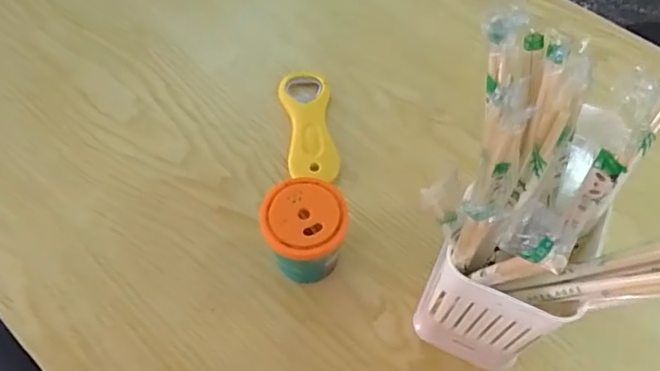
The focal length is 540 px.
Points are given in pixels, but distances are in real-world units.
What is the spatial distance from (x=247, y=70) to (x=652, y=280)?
394mm

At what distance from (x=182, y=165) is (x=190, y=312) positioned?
0.433 feet

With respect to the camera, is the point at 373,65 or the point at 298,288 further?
the point at 373,65

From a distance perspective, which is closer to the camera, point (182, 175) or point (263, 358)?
point (263, 358)

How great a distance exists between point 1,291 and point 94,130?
158mm

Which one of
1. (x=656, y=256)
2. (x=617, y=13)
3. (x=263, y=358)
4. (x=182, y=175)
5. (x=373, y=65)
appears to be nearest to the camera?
(x=656, y=256)

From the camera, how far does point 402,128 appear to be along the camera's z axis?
0.484 meters

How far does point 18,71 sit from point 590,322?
0.550 m

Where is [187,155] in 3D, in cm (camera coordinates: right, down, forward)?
(-12.5, -2.7, 47.1)

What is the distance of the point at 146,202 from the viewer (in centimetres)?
44.8

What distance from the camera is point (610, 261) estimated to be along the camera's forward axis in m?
0.259

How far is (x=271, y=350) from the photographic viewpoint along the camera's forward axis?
383mm

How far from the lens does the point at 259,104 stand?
50.0 cm

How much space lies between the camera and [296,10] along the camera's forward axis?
1.870 ft

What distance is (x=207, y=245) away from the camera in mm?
428

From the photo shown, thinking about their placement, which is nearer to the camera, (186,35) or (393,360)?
(393,360)

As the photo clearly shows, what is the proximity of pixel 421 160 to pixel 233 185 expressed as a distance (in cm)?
16.2

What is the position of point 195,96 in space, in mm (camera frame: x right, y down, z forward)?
(-128, -85, 510)

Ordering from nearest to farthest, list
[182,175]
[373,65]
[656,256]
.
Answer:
[656,256], [182,175], [373,65]

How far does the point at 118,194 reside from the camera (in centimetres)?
45.0

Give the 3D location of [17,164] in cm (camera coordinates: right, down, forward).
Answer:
(-27.2, -1.8, 46.7)

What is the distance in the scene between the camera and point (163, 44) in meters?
0.548

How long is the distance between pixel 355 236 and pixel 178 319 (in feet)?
0.486
